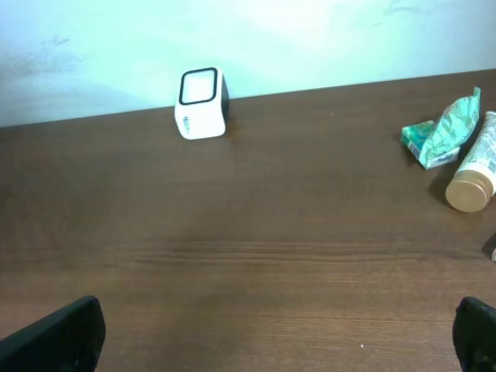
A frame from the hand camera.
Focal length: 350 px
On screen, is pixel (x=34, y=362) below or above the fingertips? below
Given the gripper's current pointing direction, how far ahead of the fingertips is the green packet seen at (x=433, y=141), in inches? 15
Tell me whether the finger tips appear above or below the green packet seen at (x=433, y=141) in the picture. below
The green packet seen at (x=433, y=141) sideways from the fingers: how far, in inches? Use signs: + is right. 8
